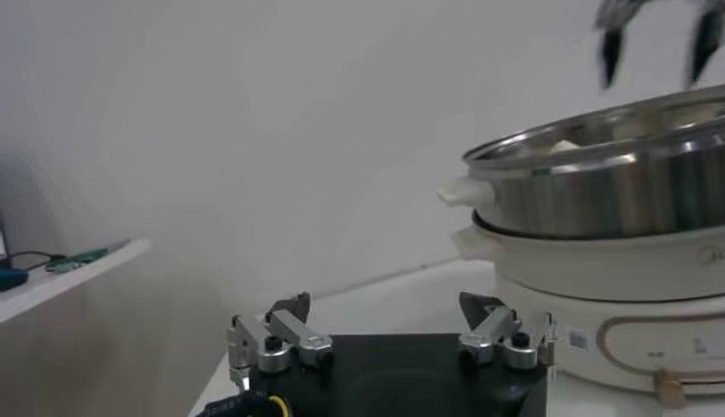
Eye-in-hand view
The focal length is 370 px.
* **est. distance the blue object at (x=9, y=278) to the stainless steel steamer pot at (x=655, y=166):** 26.0 inches.
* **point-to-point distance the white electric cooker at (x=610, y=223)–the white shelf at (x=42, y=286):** 22.8 inches.
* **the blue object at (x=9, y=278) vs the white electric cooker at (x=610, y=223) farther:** The blue object.
